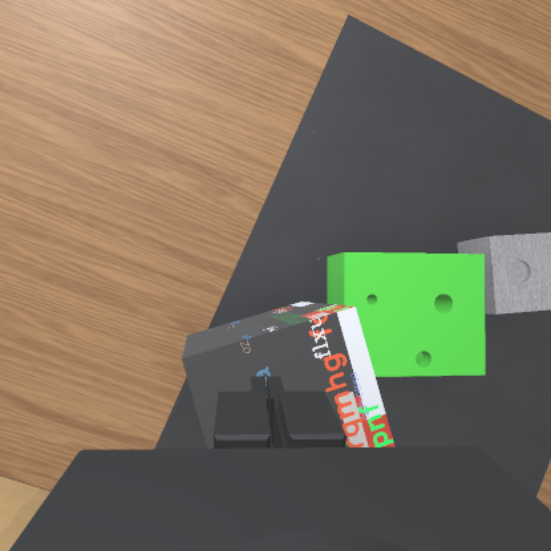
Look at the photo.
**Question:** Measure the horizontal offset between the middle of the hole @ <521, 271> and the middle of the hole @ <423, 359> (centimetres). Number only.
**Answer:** 11.2

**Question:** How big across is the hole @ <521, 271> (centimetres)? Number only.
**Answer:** 1.8

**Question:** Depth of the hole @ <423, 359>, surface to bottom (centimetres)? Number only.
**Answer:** 1.4

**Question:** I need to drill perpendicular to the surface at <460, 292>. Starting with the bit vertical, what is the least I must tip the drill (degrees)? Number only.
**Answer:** 0

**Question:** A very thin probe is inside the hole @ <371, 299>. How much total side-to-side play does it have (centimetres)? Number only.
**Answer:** 0.9

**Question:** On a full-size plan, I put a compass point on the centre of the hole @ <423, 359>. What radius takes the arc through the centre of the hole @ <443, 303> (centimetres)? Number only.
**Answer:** 4.8

